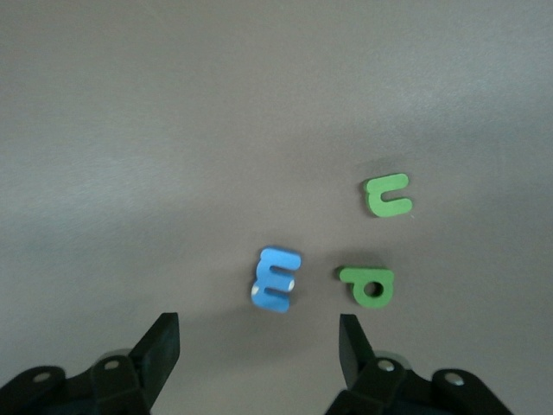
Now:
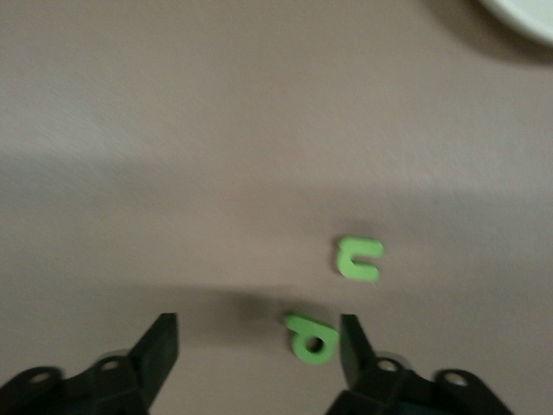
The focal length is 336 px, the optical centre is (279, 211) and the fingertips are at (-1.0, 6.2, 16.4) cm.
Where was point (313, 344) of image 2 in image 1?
[373, 289]
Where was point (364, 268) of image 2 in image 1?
[396, 202]
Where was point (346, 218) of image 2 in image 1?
[362, 159]
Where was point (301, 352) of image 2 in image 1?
[364, 299]
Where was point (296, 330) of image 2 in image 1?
[352, 281]
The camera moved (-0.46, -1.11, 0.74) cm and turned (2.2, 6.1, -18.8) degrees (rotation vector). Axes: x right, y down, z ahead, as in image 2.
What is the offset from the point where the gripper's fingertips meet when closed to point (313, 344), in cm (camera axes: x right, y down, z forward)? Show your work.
Same point in image 1: (373, 289)
Lens distortion: small
Without the rotation = (373, 289) rotated by (-2.2, -6.1, 18.8) degrees = (305, 321)
Parallax in y = 321 - 344 = -23 px
Pixels from centre = 321 - 211 = 110 px
Depth = (focal length * move down - pixels from centre * move ahead) / parallax = (336 * (-1.11) - 110 * 0.74) / (-23) = (-372.96 - 81.4) / (-23) = -454.36 / (-23) = 19.8 cm
Right of the camera = (x - centre x) * depth / focal length = (313 - 279) * 19.8 / 336 = 2.0 cm
Down from the camera = (y - centre y) * depth / focal length = (344 - 211) * 19.8 / 336 = 7.8 cm
Offset = (right, down, depth) - fingertips = (2.0, 7.8, 19.8) - (-1.0, 6.2, 16.4) = (3.0, 1.6, 3.4) cm
Between the fingers? no
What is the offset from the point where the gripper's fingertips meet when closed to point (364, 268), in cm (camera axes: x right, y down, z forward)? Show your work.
Same point in image 1: (396, 202)
Lens distortion: small
Without the rotation = (396, 202) rotated by (-2.2, -6.1, 18.8) degrees = (353, 246)
Parallax in y = 246 - 268 = -22 px
Pixels from centre = 246 - 211 = 35 px
Depth = (focal length * move down - pixels from centre * move ahead) / parallax = (336 * (-1.11) - 35 * 0.74) / (-22) = (-372.96 - 25.9) / (-22) = -398.86 / (-22) = 18.1 cm
Right of the camera = (x - centre x) * depth / focal length = (364 - 279) * 18.1 / 336 = 4.6 cm
Down from the camera = (y - centre y) * depth / focal length = (268 - 211) * 18.1 / 336 = 3.1 cm
Offset = (right, down, depth) - fingertips = (4.6, 3.1, 18.1) - (-1.0, 6.2, 16.4) = (5.6, -3.1, 1.7) cm
Between the fingers? no
